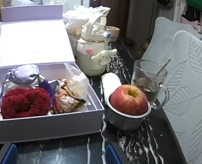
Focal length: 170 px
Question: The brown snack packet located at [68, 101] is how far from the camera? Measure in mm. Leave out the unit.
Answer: 315

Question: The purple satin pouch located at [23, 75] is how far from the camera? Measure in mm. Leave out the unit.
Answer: 362

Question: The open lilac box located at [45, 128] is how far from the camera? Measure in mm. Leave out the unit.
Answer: 290

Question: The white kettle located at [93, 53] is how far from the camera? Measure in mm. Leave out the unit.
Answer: 500

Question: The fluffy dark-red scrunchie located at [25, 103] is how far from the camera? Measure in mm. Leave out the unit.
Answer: 310

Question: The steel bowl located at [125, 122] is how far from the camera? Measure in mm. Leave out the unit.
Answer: 337

